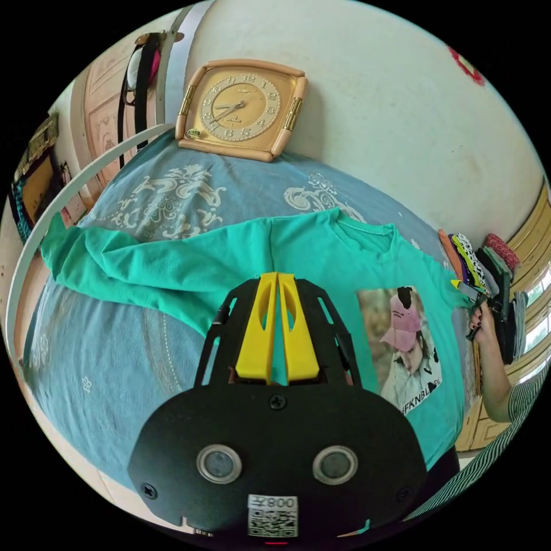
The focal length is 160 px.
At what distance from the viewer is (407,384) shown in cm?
30.2

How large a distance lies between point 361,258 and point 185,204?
56.4 cm

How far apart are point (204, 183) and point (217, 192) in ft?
0.229

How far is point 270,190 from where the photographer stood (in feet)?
1.729

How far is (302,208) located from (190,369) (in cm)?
54.9

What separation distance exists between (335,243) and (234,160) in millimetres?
563

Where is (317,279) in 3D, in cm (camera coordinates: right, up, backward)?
(9.6, 0.3, -39.0)

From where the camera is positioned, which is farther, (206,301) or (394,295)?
(394,295)

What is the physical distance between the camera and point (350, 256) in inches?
18.09

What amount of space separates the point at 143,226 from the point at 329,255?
51.2cm

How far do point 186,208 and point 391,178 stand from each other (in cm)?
119.3

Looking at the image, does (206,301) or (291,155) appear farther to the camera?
(291,155)

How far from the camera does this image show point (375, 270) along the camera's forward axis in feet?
1.515

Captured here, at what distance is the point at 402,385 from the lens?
299mm

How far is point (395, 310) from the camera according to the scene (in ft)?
1.342

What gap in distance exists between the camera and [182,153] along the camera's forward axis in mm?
538

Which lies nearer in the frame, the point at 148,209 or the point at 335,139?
the point at 148,209

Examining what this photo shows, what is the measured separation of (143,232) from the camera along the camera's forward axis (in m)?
0.312

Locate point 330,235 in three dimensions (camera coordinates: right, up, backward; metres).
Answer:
(0.165, 0.143, -0.481)

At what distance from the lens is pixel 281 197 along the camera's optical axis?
0.523 m

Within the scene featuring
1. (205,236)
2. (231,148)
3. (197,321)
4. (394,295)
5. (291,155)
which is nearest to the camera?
(197,321)

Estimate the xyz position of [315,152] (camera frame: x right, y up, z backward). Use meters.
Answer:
(0.224, 0.754, -0.759)

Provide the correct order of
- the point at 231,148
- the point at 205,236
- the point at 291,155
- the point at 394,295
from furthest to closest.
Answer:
1. the point at 291,155
2. the point at 231,148
3. the point at 394,295
4. the point at 205,236
